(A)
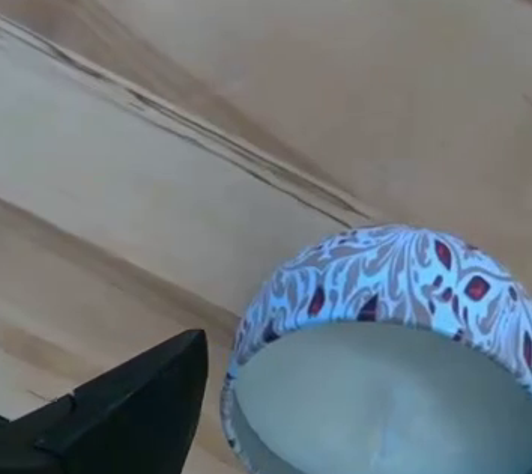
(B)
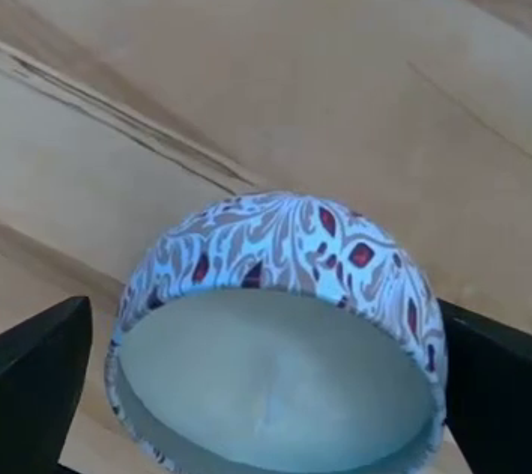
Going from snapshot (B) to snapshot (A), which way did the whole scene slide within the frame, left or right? right
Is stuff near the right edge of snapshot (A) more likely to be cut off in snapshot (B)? no
